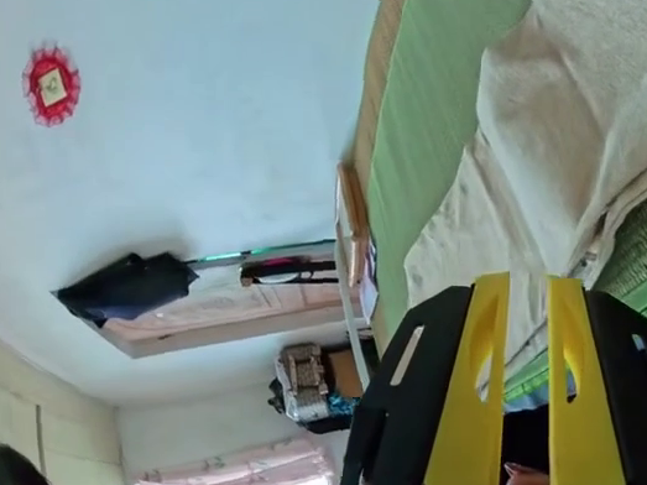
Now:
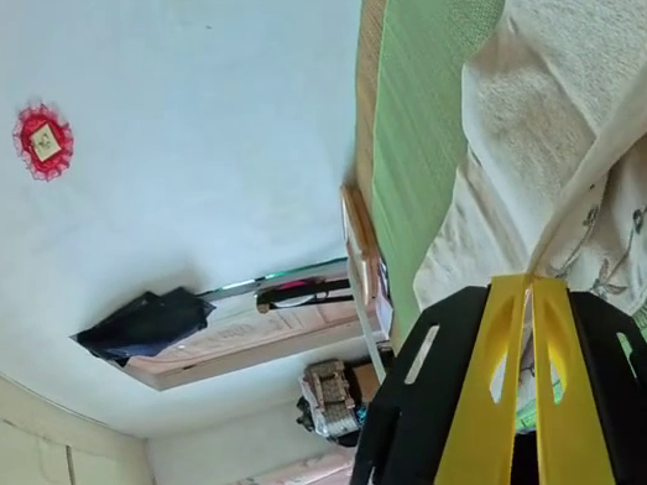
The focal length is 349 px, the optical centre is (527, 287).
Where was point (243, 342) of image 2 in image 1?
[222, 315]
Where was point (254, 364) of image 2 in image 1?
[230, 340]
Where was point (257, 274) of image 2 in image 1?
[244, 247]
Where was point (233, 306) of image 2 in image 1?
[216, 277]
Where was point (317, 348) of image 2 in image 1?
[295, 329]
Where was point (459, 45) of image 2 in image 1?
[480, 33]
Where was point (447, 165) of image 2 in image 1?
[453, 145]
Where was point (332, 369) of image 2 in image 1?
[308, 353]
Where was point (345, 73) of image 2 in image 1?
[356, 54]
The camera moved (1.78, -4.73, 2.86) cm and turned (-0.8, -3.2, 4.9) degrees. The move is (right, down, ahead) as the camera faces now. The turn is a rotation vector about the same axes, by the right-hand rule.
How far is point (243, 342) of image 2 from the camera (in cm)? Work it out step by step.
Match in image 1: (222, 315)
Lens distortion: too large to triangulate
Estimated depth ≈ 255.4 cm
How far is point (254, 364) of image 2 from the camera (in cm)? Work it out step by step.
Match in image 1: (230, 340)
Lens distortion: too large to triangulate
Estimated depth ≈ 270.0 cm
